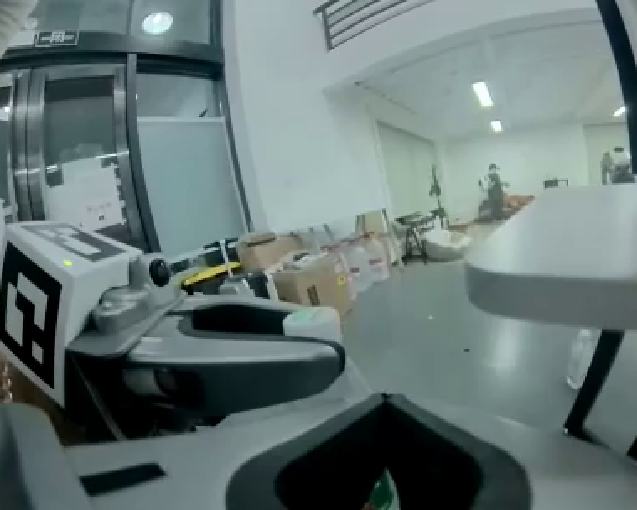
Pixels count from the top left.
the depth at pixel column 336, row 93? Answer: about 3604 millimeters
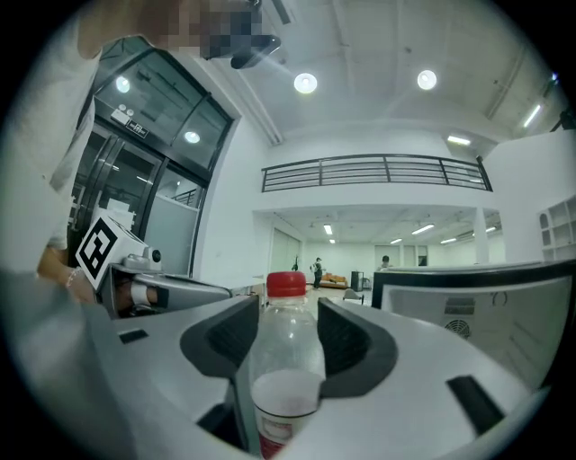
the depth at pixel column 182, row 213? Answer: about 2209 millimeters
